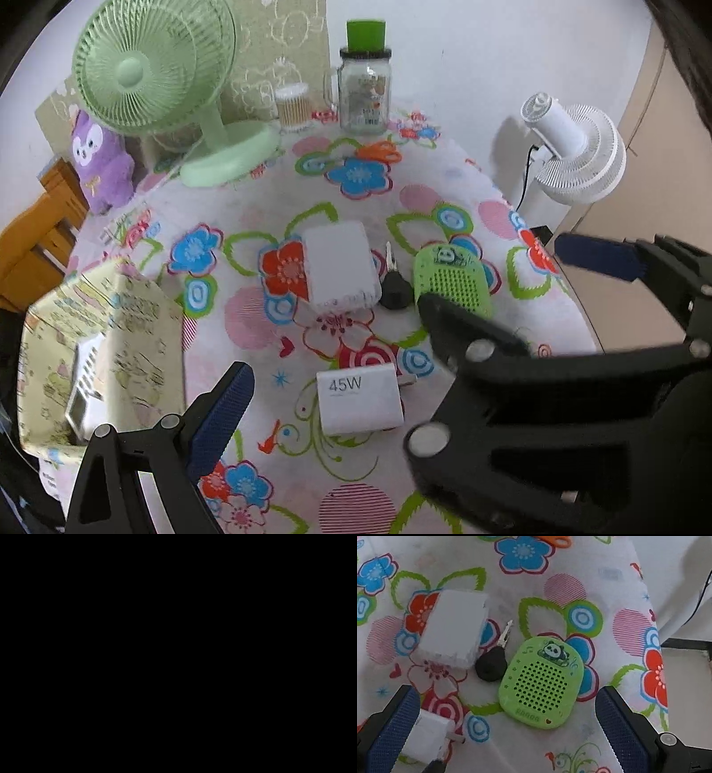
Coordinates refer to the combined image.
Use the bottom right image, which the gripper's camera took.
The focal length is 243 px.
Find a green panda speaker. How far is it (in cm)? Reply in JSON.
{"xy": [543, 680], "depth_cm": 22.7}
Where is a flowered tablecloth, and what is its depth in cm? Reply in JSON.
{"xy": [438, 542], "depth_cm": 34.8}
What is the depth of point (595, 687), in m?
0.23
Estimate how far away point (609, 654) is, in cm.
24.7
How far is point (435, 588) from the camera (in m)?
0.30
